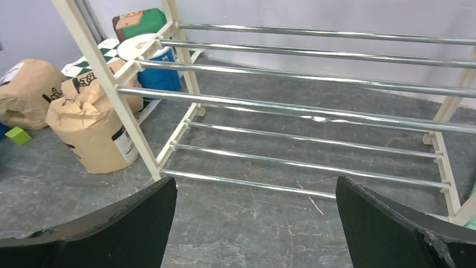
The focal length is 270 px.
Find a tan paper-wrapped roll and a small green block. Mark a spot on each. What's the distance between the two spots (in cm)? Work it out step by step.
Tan paper-wrapped roll: pixel (26, 89), depth ≈ 51.4 cm
Small green block: pixel (16, 134), depth ≈ 52.9 cm
Offset in the image plane ≈ 8.9 cm
Depth offset = 52.9 − 51.4 = 1.5 cm
Total distance = √(offset in the image plane² + depth offset²) = √(8.9² + 1.5²) = 9.0 cm
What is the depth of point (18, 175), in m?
0.492
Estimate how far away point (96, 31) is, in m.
0.845
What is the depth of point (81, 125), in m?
0.401
